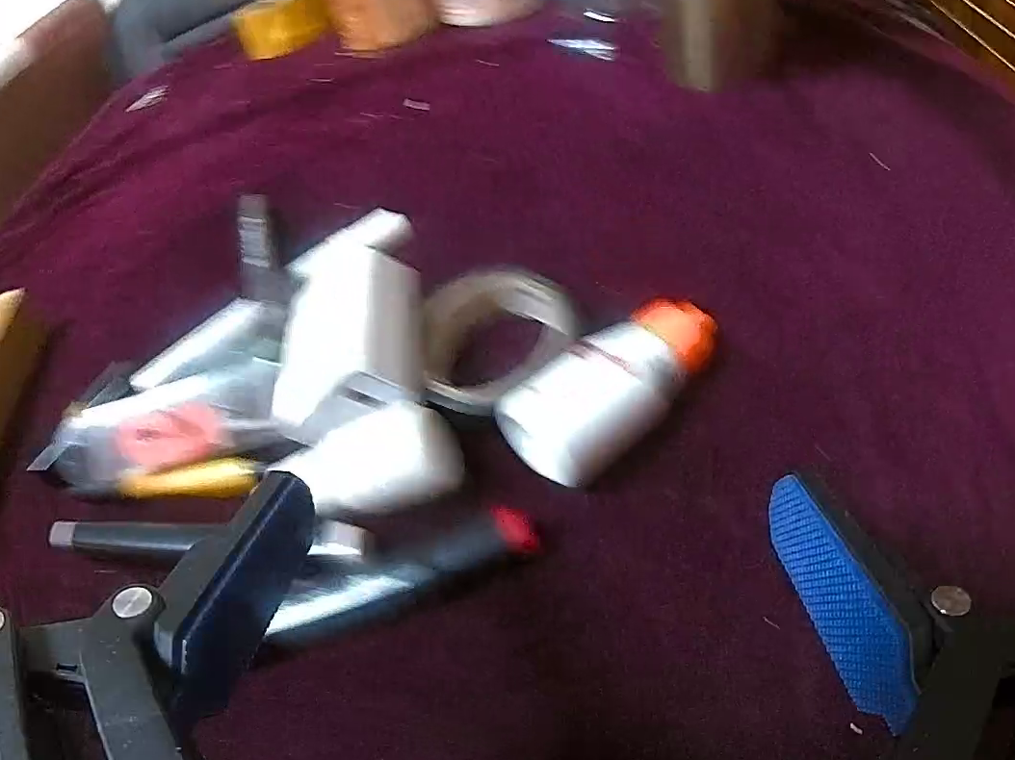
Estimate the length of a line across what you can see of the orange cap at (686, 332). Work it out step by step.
Actual size ≈ 2.5 cm
Edge pixels: (653, 300), (710, 355)
Size in the image = sqrt((710 - 653)^2 + (355 - 300)^2) = 79 px
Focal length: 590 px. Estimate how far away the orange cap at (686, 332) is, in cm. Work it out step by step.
Depth = focal length * actual size / size in the image = 590 * 2.5 / 79 = 18.7 cm
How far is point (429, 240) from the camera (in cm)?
25.6
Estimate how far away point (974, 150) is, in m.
0.223
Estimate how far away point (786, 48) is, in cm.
30.4
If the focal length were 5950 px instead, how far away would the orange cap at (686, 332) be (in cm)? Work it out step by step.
Depth = focal length * actual size / size in the image = 5950 * 2.5 / 79 = 188.3 cm
